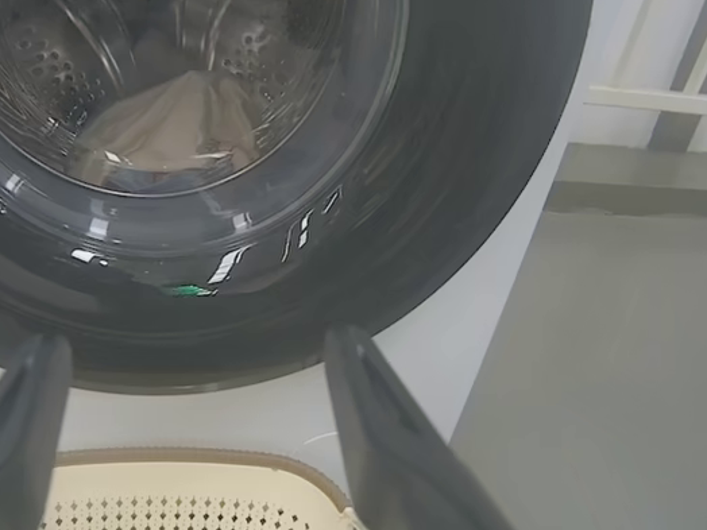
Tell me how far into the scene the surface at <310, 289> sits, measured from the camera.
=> Around 0.435 meters.
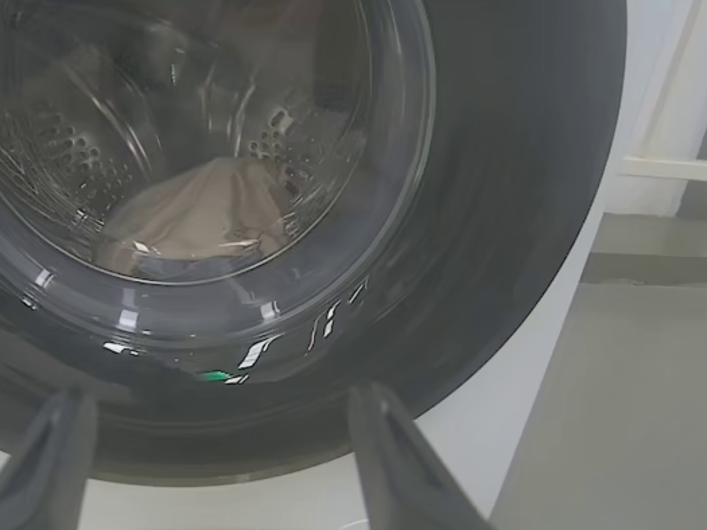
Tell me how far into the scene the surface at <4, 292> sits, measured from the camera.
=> Around 0.377 meters.
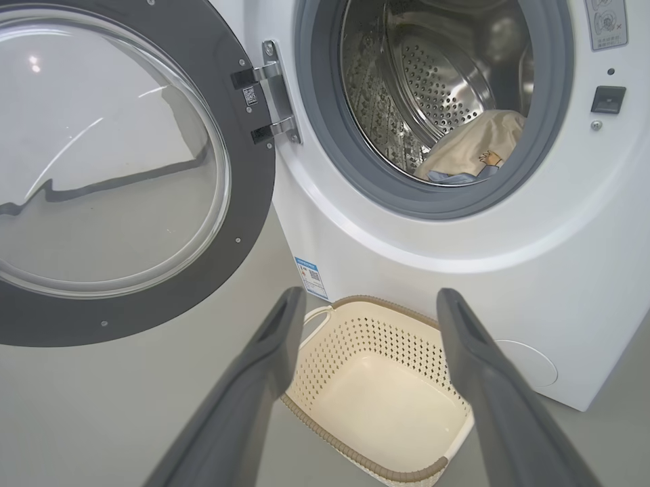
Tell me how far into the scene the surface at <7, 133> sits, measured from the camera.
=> Around 0.316 meters.
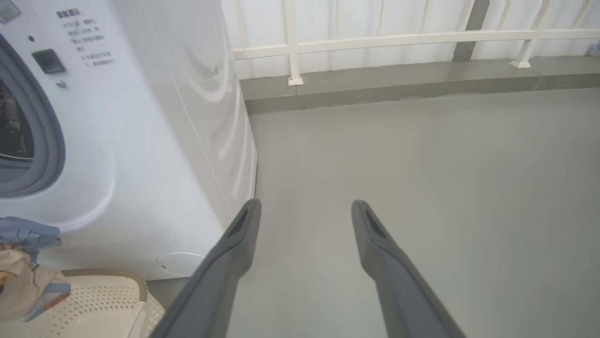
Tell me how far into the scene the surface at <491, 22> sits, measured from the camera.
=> Around 0.923 meters.
